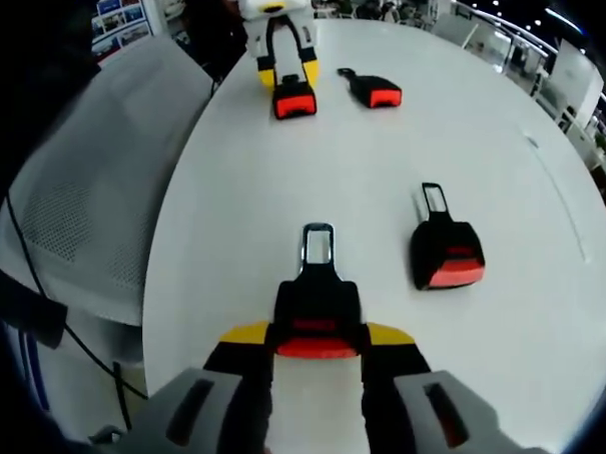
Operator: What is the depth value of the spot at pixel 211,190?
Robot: The depth is 0.192 m.
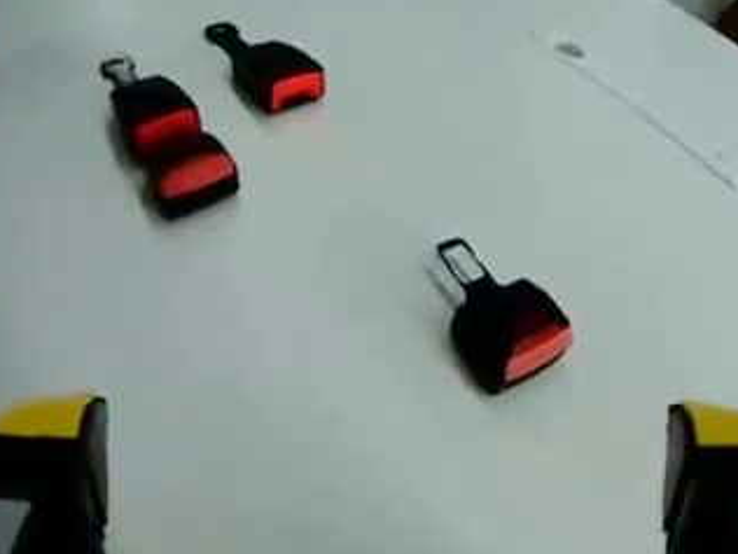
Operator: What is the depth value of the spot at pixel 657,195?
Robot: The depth is 0.352 m.
